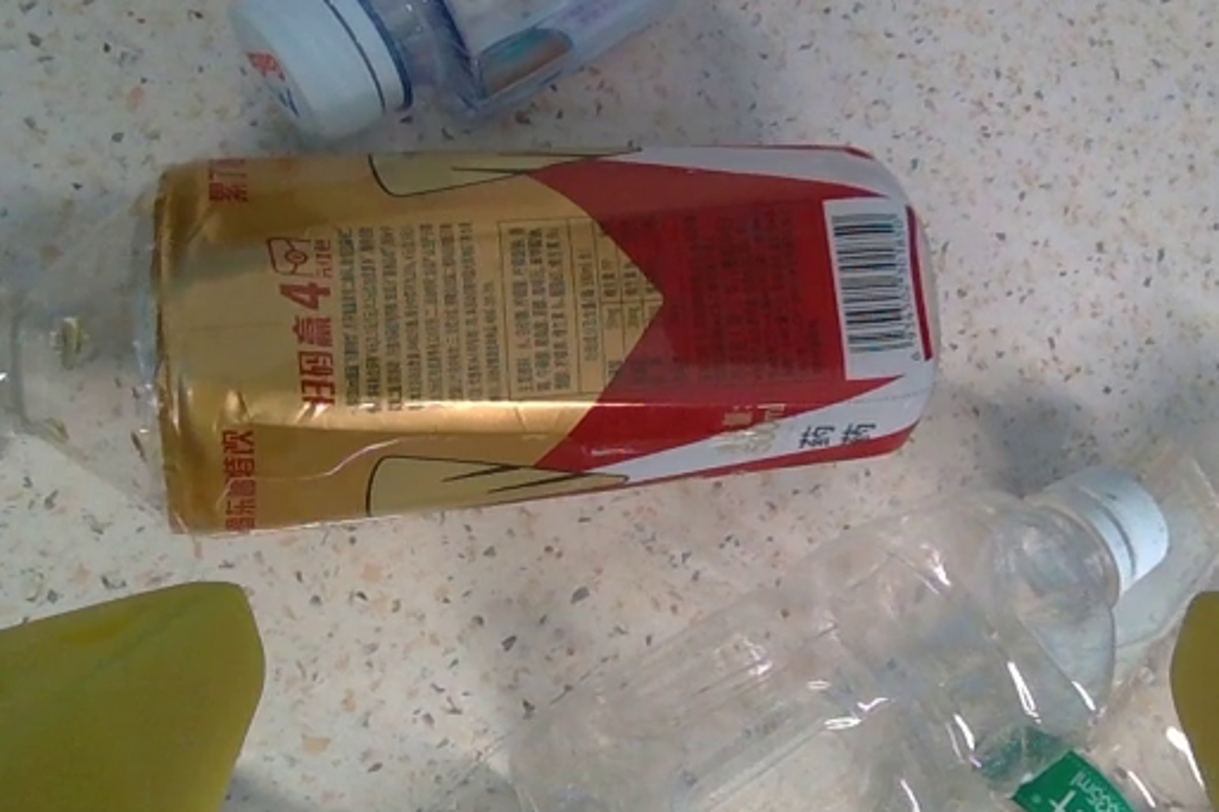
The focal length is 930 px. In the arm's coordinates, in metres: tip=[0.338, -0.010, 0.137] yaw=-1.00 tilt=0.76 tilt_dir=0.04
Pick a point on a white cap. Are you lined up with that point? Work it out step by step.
White cap: at (307, 34)
Where the gripper would land if it went straight down: (473, 531)
Offset right in the image: about -0.041 m
Offset up in the image: about 0.092 m
Image right, in the arm's axes = (cos(yaw), sin(yaw)) = (cos(-1.00), sin(-1.00)) = (0.540, -0.841)
Image up, in the arm's axes = (-sin(yaw), cos(yaw)) = (0.841, 0.540)
Move = offset right * image right + offset up * image up = -0.041 * (0.540, -0.841) + 0.092 * (0.841, 0.540) = (0.055, 0.084) m
Target = tip + move = (0.338, -0.010) + (0.055, 0.084) = (0.393, 0.074) m
Distance to move = sqrt(0.055^2 + 0.084^2) = 0.100 m
Lined up (within 0.02 m)? 0.100 >= 0.02, so no
